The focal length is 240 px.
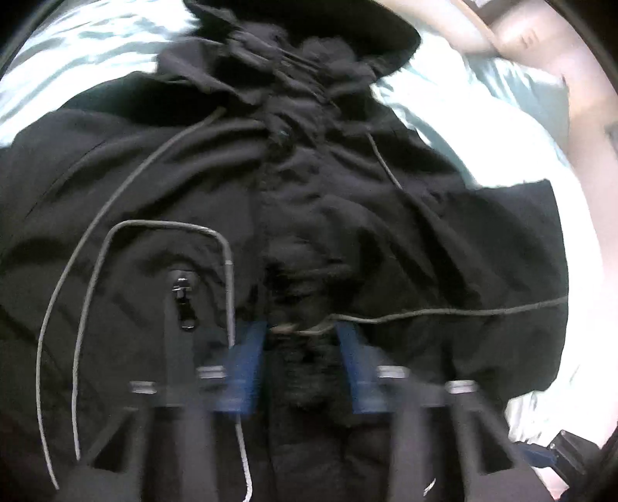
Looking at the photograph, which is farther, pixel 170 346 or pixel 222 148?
pixel 222 148

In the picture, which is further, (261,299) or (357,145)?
(357,145)

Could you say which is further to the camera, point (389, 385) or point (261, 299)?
point (261, 299)

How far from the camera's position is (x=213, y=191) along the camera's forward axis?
127 millimetres

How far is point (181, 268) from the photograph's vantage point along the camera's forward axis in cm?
11.0

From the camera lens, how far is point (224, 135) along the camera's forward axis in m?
0.13

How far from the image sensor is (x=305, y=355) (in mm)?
120

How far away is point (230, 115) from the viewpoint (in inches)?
5.28

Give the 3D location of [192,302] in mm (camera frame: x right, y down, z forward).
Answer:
(-56, 20, 108)

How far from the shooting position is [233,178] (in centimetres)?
13.4

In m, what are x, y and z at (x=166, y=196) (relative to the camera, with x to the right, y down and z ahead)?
(-0.076, -0.036, 0.112)

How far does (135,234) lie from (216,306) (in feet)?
0.20

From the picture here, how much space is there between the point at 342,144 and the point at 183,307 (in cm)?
15.9

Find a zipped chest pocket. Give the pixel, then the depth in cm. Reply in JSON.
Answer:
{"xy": [181, 293], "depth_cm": 10.7}

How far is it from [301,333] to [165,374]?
0.08 metres

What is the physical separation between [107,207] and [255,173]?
93 mm

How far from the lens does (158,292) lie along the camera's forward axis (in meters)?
0.10

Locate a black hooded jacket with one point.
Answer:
(347, 201)

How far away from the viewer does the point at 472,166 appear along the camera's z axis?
11.26 inches
